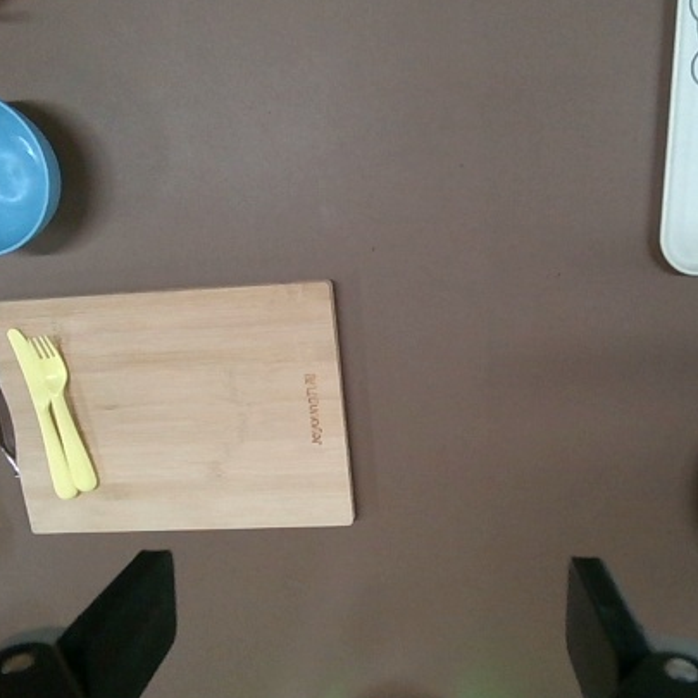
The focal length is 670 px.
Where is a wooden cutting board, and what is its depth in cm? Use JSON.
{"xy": [207, 390], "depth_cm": 62.6}
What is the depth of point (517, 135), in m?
0.57
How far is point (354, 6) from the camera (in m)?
0.55
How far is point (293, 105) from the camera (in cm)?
57.4
